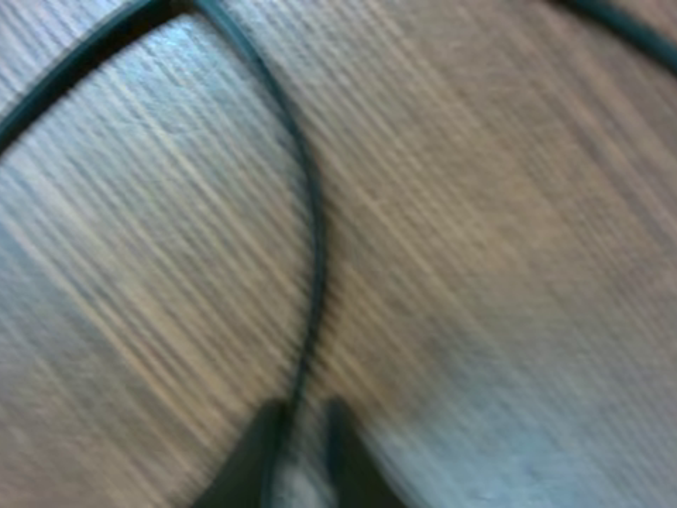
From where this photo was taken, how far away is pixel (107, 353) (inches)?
3.8 in
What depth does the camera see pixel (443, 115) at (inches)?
3.6 in
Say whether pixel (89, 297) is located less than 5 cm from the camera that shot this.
no
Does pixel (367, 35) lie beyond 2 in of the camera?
yes
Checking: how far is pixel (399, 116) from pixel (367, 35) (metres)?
0.017 m
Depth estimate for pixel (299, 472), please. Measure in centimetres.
10.0 cm
